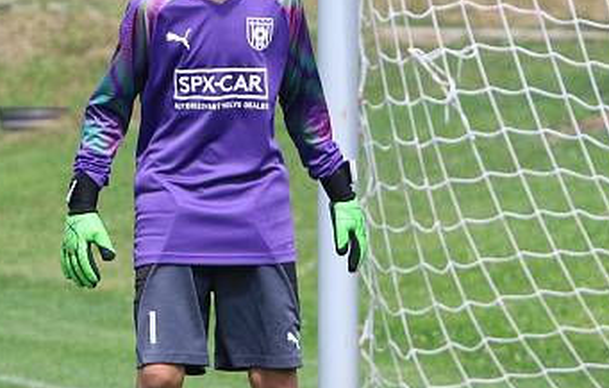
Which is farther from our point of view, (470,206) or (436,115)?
(436,115)

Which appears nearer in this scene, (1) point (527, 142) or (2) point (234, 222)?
(2) point (234, 222)

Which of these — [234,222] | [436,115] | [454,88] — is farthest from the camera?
[436,115]

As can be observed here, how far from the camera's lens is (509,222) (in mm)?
24665

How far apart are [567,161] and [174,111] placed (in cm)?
1644

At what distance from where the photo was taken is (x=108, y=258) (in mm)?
12507

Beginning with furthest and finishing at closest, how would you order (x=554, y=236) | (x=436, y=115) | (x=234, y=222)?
(x=436, y=115)
(x=554, y=236)
(x=234, y=222)

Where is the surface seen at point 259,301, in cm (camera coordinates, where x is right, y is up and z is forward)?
(-12, -29, 1249)

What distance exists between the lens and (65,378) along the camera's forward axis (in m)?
22.8

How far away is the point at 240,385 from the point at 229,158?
34.3 feet

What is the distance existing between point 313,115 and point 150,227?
30.0 inches

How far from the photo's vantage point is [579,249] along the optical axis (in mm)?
27099

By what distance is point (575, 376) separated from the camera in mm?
22808

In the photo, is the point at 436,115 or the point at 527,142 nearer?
the point at 527,142

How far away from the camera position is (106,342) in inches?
1014

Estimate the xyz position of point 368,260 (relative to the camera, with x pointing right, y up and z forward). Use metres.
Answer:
(0.26, -0.27, 18.91)

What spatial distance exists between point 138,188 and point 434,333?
1303 cm

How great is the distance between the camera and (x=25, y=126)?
4271cm

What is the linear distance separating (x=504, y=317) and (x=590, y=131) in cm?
542

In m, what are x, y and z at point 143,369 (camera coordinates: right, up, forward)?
(-0.43, -0.47, 12.33)

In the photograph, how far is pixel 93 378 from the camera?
22830 millimetres

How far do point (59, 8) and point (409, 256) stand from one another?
19.2 meters

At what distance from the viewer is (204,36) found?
40.4 feet
